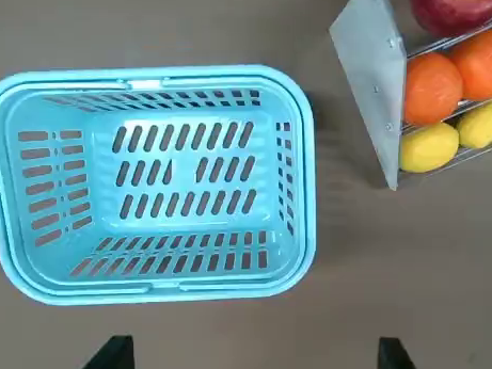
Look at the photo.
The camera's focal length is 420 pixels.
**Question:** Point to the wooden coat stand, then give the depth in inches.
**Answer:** This image doesn't seem to have a wooden coat stand in it.

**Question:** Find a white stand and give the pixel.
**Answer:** (368, 86)

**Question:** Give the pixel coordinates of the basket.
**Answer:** (305, 177)

